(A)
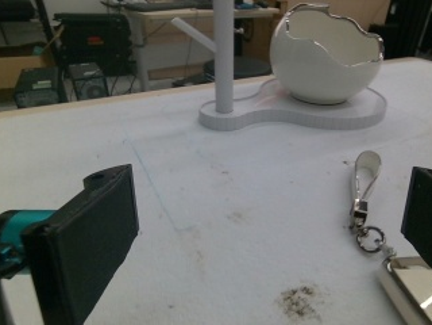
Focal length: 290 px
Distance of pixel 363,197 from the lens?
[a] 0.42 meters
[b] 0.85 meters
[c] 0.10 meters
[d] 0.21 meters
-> [d] 0.21 meters
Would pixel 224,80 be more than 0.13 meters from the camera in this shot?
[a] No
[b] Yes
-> [b] Yes
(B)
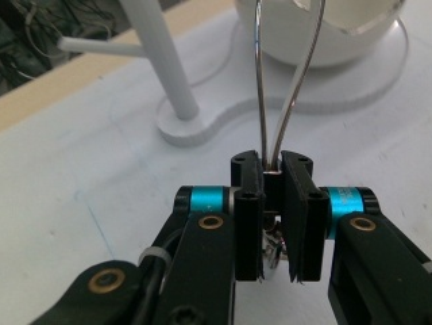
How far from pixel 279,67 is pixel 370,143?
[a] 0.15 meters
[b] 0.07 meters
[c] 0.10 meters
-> [c] 0.10 meters
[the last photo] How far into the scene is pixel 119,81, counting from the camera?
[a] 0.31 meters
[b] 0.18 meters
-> [a] 0.31 meters
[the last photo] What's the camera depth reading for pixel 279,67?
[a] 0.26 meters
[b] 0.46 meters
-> [a] 0.26 meters
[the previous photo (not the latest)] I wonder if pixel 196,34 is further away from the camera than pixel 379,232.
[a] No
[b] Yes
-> [b] Yes
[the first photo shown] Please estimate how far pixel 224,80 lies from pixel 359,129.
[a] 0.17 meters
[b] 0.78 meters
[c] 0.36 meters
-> [a] 0.17 meters
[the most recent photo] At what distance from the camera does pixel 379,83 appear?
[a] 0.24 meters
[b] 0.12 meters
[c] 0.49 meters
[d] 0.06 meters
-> [a] 0.24 meters
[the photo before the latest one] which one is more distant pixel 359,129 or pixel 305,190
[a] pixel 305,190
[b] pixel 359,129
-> [b] pixel 359,129
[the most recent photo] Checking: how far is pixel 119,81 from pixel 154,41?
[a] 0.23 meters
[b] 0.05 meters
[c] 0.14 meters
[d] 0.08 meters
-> [c] 0.14 meters
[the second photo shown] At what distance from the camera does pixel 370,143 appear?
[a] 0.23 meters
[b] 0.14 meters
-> [a] 0.23 meters
